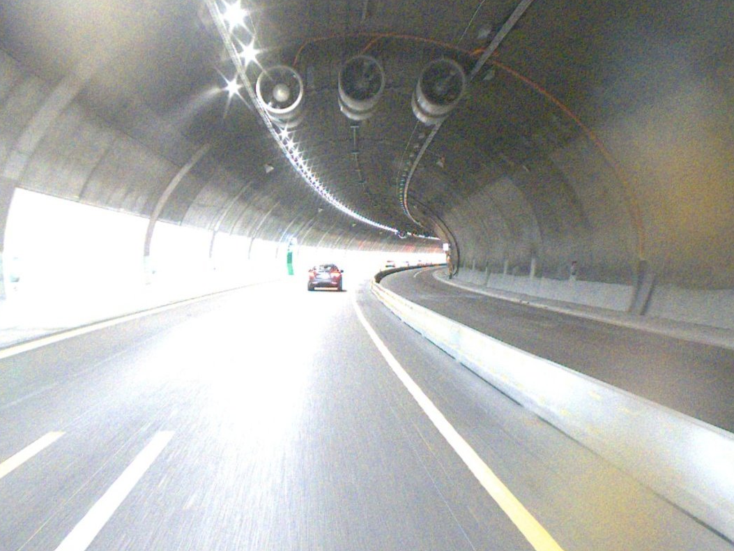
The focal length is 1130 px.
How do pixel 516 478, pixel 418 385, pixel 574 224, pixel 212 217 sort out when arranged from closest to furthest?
pixel 516 478 → pixel 418 385 → pixel 574 224 → pixel 212 217

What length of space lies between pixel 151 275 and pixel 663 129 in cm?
2312

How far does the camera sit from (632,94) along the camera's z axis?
29.0 meters

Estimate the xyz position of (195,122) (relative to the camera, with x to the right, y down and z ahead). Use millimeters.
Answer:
(-5911, -5016, 38451)

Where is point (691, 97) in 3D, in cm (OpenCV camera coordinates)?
(737, -384, 2583)

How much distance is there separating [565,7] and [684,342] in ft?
27.3

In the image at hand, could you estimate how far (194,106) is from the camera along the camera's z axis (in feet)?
118

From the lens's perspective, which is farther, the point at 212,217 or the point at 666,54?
the point at 212,217

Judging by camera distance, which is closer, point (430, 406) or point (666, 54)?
point (430, 406)

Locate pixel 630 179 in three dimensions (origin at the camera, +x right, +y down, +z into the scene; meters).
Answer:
(7.93, -2.76, 34.24)

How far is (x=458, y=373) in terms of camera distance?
15687 millimetres

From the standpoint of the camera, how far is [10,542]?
6066mm

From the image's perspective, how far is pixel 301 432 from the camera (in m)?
10.1

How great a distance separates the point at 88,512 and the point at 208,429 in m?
3.33

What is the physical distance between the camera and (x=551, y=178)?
44160 mm

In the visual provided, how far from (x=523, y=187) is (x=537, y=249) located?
376 cm

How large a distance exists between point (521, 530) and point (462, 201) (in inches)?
2675

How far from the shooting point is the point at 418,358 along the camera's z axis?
18246mm

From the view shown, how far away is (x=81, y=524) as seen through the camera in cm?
645

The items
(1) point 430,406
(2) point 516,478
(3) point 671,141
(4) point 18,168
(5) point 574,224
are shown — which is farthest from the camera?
(5) point 574,224

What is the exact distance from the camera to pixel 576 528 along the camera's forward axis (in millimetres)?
6625

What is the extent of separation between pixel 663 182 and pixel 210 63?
43.0ft
